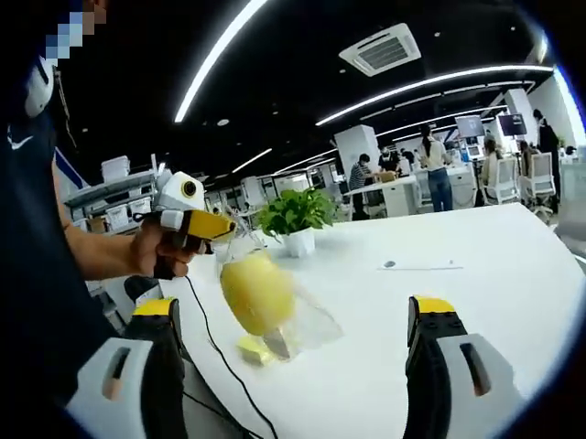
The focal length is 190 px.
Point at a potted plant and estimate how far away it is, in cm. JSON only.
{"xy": [291, 217], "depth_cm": 79.1}
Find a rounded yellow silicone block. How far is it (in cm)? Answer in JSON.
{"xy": [257, 288], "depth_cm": 14.0}
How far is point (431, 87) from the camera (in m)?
2.84
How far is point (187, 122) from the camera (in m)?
2.70
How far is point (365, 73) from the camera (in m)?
2.02
